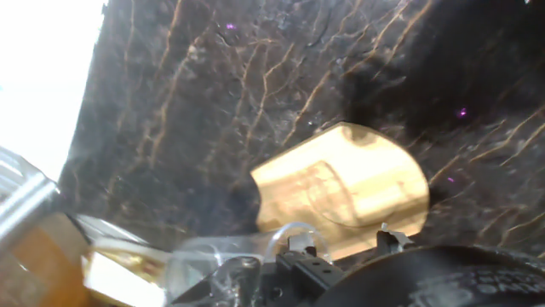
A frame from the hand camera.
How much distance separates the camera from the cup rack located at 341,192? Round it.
About 0.41 m.
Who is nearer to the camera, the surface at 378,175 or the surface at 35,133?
The closer one is the surface at 378,175.
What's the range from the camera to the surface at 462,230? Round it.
The camera is 0.41 m from the surface at 462,230.
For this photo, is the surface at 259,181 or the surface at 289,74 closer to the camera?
The surface at 289,74.
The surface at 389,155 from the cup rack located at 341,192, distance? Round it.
They're about 0.07 m apart.
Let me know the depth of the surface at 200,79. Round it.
0.39 m or so.
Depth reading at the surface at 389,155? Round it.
Roughly 0.38 m from the viewpoint.
